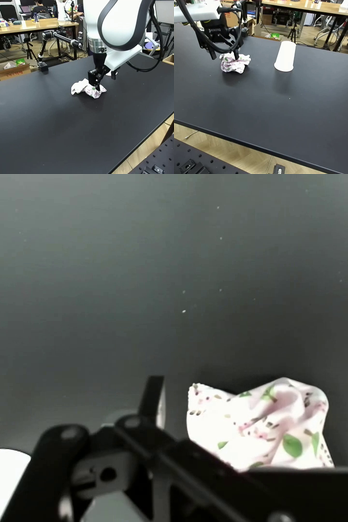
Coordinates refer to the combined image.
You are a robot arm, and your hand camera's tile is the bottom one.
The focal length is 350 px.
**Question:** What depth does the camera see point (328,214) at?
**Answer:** 197 millimetres.

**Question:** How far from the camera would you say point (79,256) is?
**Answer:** 243 millimetres.

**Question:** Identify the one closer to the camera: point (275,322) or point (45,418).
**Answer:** Point (275,322).

